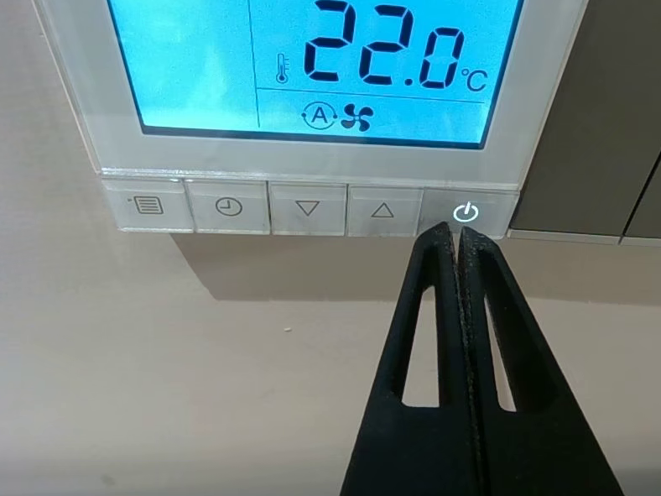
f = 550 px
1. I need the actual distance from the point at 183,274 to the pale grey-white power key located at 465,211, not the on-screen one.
0.086 meters
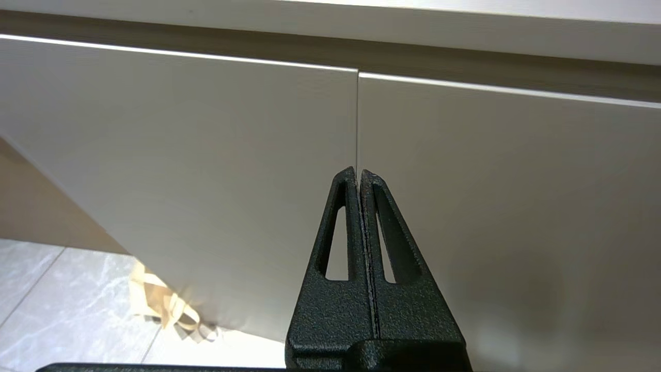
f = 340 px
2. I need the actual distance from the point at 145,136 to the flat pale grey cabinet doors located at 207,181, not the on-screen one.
0.080 meters
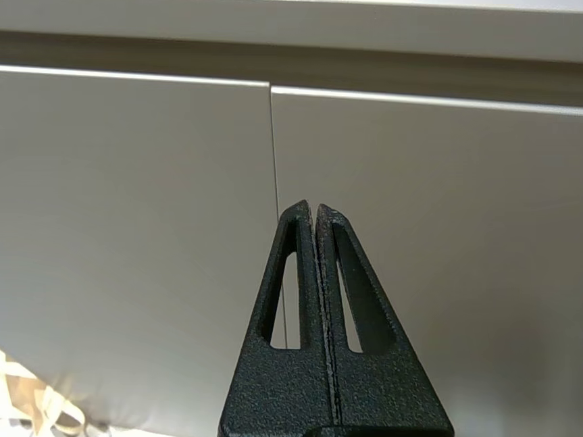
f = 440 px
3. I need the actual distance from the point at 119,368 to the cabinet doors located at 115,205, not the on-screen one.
0.404 meters
